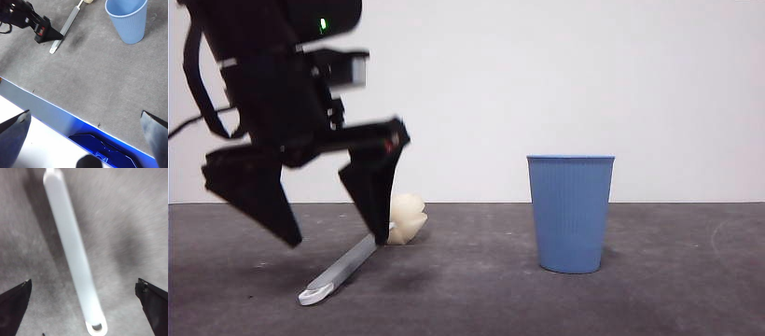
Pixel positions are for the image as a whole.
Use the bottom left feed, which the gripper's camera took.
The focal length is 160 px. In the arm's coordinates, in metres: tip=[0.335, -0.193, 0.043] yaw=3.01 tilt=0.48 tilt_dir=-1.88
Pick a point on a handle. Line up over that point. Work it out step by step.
Handle: pixel (73, 255)
Spot straight below the gripper: (81, 281)
Offset right in the picture ≈ -0.009 m
Offset up in the picture ≈ 0.027 m
Picture right, in the arm's axes = (cos(yaw), sin(yaw)) = (cos(3.01), sin(3.01)) = (-0.991, 0.131)
Picture up, in the arm's axes = (-sin(yaw), cos(yaw)) = (-0.131, -0.991)
Move = offset right × picture right + offset up × picture up = -0.009 × (-0.991, 0.131) + 0.027 × (-0.131, -0.991) = (0.005, -0.028) m
Goal = tip + move = (0.335, -0.193) + (0.005, -0.028) = (0.340, -0.221) m
Distance to move = √(0.005² + (-0.028)²) = 0.028 m
Lined up before moving (within 0.02 m)? 0.028 ≥ 0.02, so no
